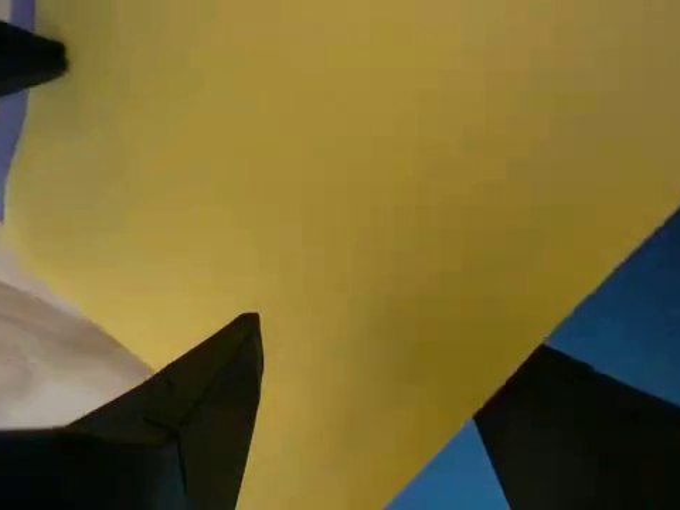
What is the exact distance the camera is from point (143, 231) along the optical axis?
0.628ft

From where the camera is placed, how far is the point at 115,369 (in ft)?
0.768

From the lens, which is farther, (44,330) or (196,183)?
(44,330)

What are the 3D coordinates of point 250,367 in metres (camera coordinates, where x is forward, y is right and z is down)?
(0.088, -0.017, 0.022)

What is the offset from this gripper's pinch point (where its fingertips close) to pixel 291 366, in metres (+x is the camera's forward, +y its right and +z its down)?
(0.061, -0.025, 0.022)

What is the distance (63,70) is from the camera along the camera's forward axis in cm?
18.7

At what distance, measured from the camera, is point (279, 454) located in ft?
0.591

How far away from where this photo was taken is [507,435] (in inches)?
3.27

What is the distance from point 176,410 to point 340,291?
0.319 feet

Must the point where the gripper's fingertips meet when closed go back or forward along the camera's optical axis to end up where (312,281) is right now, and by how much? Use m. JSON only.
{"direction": "forward", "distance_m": 0.049}

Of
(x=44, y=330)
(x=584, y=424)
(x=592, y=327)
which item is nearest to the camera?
(x=584, y=424)

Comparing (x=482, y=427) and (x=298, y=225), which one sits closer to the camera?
(x=482, y=427)

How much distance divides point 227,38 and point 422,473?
0.166m

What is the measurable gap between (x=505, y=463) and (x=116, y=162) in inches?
7.04

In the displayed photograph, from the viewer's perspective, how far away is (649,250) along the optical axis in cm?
11.8

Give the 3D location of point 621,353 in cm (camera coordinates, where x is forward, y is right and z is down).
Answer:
(12.7, 7.7, 2.7)

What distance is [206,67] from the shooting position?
0.516 feet

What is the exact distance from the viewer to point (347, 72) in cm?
13.6

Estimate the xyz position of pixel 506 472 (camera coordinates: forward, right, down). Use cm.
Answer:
(8.4, 3.0, 4.0)

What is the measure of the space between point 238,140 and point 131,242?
0.249 ft

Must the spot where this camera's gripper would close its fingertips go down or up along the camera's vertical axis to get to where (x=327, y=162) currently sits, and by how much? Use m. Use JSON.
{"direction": "up", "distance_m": 0.049}

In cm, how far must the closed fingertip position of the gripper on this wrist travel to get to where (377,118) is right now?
6.5

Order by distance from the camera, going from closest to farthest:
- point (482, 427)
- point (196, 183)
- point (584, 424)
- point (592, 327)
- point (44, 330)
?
point (584, 424), point (482, 427), point (592, 327), point (196, 183), point (44, 330)

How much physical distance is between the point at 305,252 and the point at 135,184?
0.273 ft

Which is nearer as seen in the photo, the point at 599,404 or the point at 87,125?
the point at 599,404

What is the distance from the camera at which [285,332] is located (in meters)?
0.169
